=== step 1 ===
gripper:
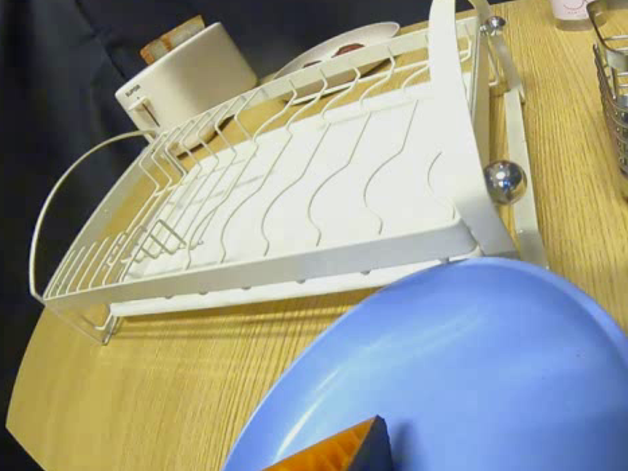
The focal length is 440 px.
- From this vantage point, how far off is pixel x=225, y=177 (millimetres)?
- ~440mm
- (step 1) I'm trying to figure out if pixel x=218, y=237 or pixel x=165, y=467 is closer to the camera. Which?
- Pixel x=165, y=467
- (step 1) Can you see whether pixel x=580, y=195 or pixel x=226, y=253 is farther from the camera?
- Pixel x=226, y=253
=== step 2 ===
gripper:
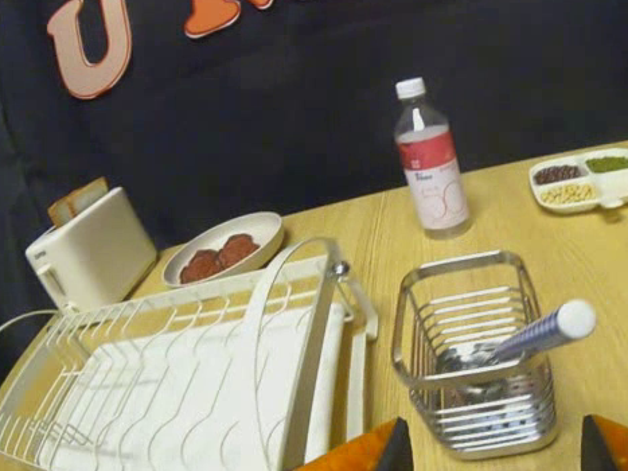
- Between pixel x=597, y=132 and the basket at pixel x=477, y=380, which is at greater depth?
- Pixel x=597, y=132
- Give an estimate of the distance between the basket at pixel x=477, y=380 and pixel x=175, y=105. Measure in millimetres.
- ~761mm
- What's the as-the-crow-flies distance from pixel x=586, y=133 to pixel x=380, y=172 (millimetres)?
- ~354mm
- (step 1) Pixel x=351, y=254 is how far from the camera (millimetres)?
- ~162mm
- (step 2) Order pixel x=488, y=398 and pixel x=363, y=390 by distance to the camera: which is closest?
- Pixel x=488, y=398
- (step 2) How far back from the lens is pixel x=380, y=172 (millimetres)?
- ~719mm
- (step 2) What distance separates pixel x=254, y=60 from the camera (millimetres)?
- ~681mm
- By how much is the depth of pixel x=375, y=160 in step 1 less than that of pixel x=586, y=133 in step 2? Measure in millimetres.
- 289mm
